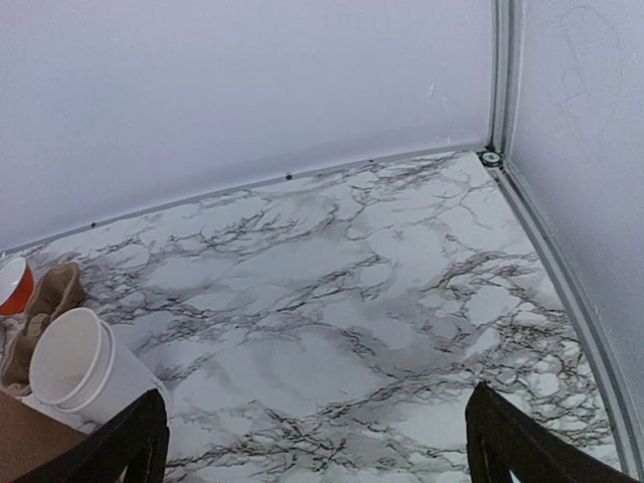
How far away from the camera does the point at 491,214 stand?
38.2cm

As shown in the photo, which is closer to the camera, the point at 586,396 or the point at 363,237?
the point at 586,396

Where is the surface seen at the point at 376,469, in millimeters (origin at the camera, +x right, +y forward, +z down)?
(50, 230, 182)

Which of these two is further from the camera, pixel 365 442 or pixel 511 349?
pixel 511 349

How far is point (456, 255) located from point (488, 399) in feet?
0.97

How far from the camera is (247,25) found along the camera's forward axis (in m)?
0.38

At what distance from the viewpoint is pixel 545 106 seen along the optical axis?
1.150ft

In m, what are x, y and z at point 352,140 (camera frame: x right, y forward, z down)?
(0.059, 0.511, -0.149)

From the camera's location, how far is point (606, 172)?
0.861ft

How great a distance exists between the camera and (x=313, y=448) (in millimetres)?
253

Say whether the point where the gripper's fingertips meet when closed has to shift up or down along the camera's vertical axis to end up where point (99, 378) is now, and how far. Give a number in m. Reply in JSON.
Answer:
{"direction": "down", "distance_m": 0.053}

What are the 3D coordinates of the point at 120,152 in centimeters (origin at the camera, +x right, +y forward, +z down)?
(-32.1, 50.3, -14.3)

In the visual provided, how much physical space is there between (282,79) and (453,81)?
0.24 metres

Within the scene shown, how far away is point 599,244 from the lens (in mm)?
292

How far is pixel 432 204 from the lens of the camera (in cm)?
41.6

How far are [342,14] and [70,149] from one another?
489 millimetres

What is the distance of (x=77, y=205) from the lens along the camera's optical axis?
575mm

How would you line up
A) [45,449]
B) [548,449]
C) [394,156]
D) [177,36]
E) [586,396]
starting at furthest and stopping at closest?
[394,156]
[177,36]
[586,396]
[45,449]
[548,449]

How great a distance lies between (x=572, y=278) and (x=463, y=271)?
0.13 metres

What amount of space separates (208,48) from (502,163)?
0.46 metres

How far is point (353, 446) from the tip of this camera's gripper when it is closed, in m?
0.20

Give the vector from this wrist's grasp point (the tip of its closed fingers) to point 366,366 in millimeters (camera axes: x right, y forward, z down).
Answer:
(46, 202, 63)

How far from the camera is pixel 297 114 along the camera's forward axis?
0.48 meters

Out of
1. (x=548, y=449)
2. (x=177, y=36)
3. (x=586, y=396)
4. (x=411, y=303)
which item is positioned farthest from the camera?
(x=177, y=36)

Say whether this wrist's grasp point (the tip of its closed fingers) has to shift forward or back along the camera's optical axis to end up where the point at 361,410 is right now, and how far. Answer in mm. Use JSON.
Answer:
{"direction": "forward", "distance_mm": 175}

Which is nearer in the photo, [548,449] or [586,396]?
[548,449]

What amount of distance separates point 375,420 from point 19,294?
56.6cm
